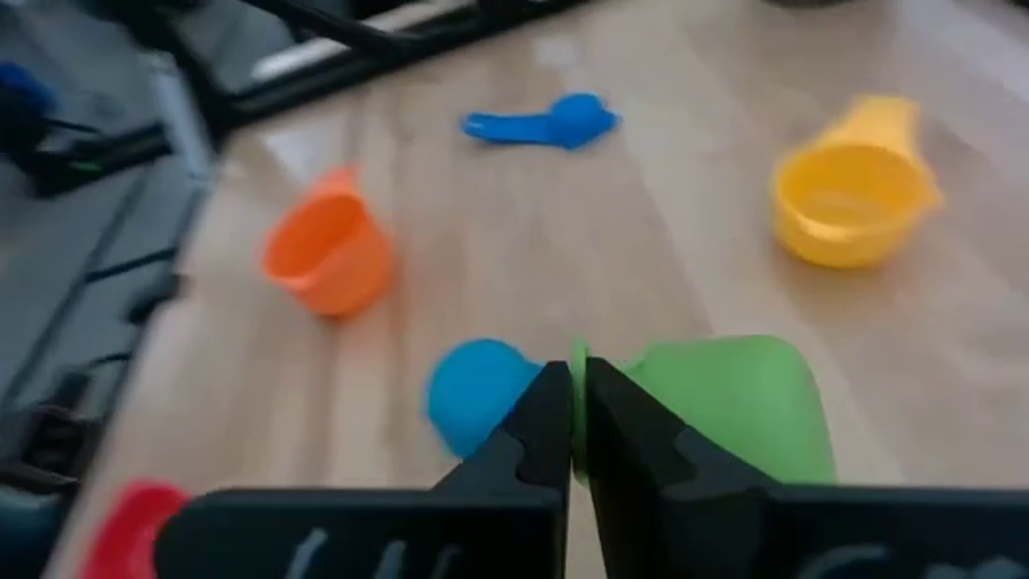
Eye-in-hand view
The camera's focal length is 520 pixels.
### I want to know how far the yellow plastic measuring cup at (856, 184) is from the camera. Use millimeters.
Roughly 299mm

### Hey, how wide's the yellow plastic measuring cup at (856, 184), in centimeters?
Roughly 8.4cm

